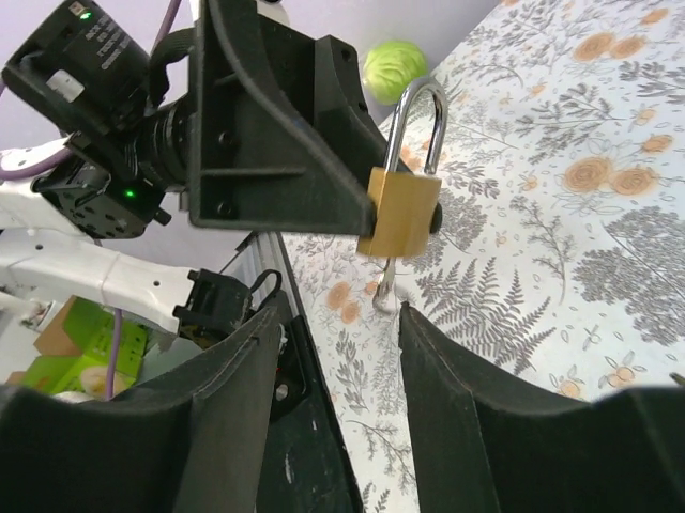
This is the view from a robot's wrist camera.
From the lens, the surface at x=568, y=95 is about 44.4 centimeters away.
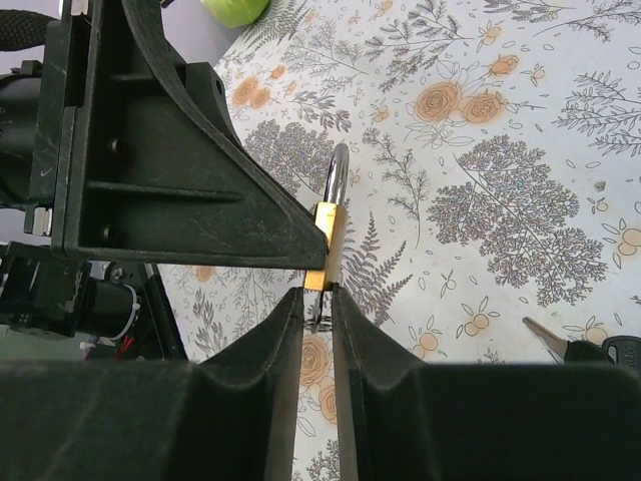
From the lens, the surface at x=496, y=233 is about 26.3 centimeters away.
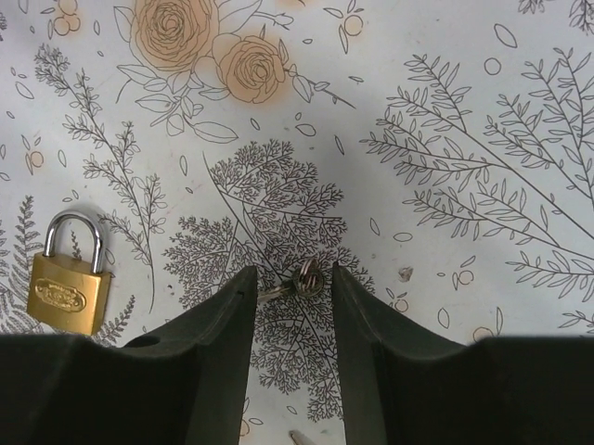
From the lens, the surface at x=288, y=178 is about 15.5 centimeters away.
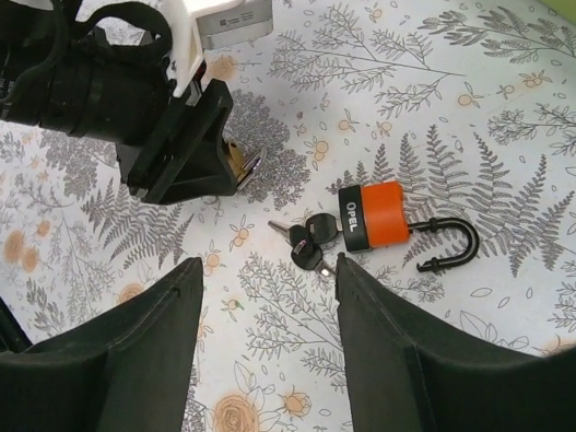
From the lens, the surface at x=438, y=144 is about 30.3 centimeters away.
